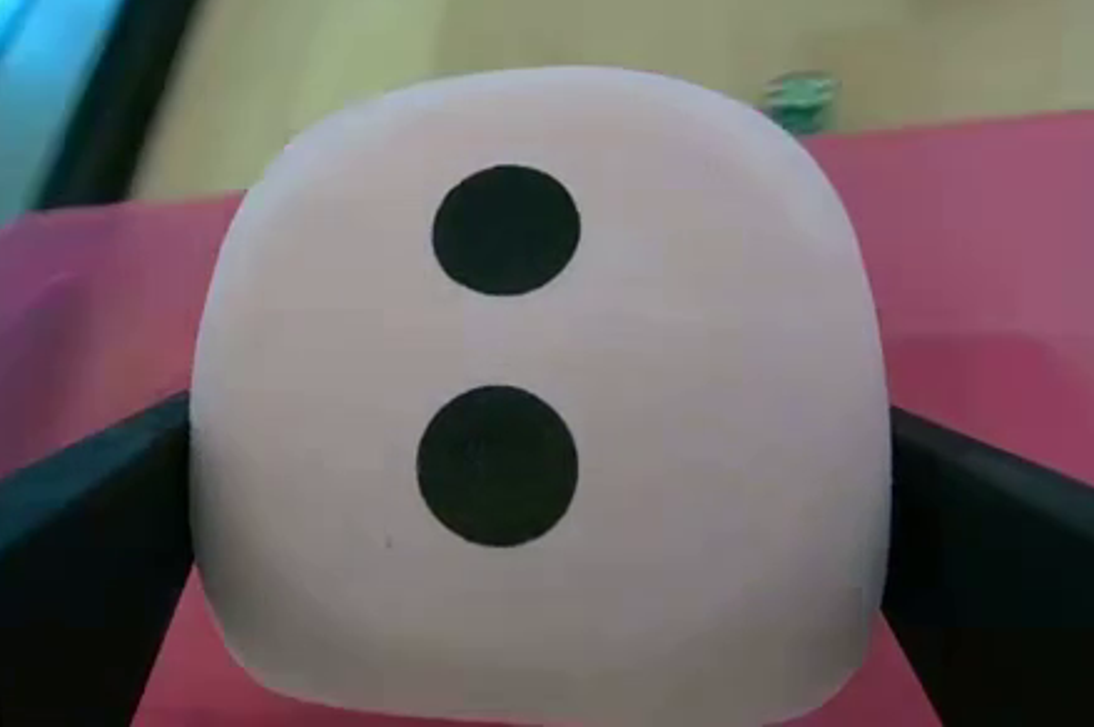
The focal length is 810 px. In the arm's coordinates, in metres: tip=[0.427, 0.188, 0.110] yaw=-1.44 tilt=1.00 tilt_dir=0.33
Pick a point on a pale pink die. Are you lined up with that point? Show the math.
Pale pink die: pixel (537, 392)
Where the gripper would land, going straight down: (504, 427)
Offset right in the picture ≈ 0.007 m
Offset up in the picture ≈ -0.001 m
Picture right, in the arm's axes = (cos(yaw), sin(yaw)) = (cos(-1.44), sin(-1.44)) = (0.130, -0.991)
Picture up, in the arm's axes = (-sin(yaw), cos(yaw)) = (0.991, 0.130)
Move = offset right · picture right + offset up · picture up = 0.007 · (0.130, -0.991) + (-0.001) · (0.991, 0.130) = (0.000, -0.007) m
Target = tip + move = (0.427, 0.188) + (0.000, -0.007) = (0.427, 0.181) m
Length of the move = √(0.000² + (-0.007)²) = 0.007 m
Lined up (within 0.02 m)? 0.007 < 0.02, so yes
